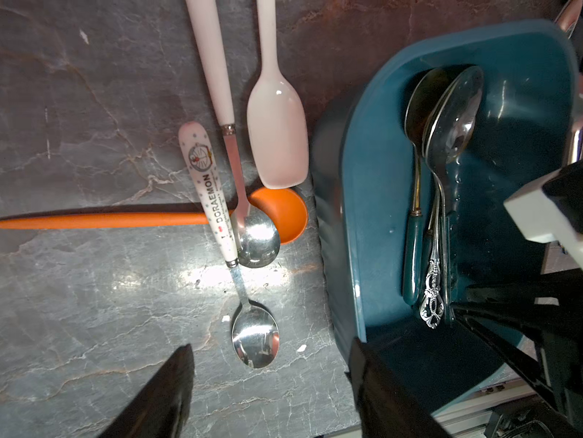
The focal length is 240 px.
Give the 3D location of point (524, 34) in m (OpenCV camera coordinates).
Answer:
(0.116, -0.087, 0.132)

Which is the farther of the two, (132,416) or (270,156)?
(270,156)

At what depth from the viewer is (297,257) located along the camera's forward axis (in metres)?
0.20

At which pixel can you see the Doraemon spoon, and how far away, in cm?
(217, 224), 14.5 cm

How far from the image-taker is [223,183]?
6.26 inches

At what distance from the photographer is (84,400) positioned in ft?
0.53

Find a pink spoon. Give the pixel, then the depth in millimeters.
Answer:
(278, 136), 151 millimeters

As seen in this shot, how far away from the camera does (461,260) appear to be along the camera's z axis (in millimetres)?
244

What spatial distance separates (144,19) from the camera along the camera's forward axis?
12.2 cm

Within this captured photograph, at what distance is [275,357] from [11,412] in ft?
0.59

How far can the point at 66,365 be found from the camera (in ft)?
0.50

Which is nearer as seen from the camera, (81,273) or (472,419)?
(81,273)

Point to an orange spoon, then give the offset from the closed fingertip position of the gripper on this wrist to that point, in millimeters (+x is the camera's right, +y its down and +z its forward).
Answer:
(107, 220), offset (-100, -49, 40)

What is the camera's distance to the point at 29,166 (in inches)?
4.69

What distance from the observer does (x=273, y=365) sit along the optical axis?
21.6 centimetres

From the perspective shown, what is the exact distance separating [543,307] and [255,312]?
19.6 centimetres

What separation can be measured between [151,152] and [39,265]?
90 millimetres

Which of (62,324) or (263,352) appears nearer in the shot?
(62,324)

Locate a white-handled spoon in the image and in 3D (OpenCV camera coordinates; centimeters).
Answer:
(221, 95), at (-4.0, -6.5, 13.5)

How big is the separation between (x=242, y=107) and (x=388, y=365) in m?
0.24

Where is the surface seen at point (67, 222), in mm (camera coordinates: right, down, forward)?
(-126, 2, 129)

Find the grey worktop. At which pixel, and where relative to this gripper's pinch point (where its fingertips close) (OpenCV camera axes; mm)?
(40, 303), offset (-145, -2, 42)
